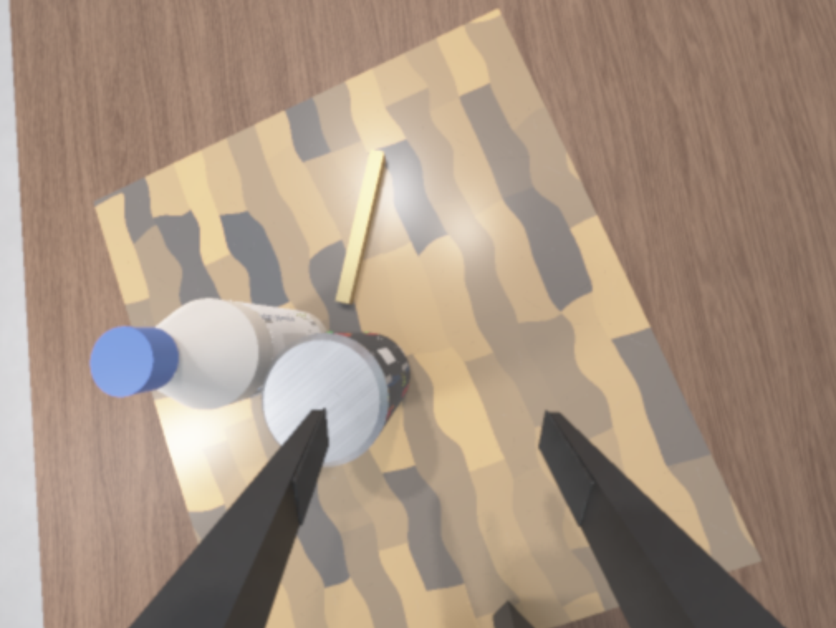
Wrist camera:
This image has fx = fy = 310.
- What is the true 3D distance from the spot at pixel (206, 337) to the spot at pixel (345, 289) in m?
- About 0.128 m.
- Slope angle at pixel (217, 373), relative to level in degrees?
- About 58°.
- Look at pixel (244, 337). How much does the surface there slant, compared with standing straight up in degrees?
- About 32°.
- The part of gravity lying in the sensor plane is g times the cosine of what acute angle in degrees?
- About 84°.
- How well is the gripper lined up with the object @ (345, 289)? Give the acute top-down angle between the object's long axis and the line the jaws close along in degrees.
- About 78°.
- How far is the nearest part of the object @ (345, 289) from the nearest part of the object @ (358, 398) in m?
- About 0.028 m.
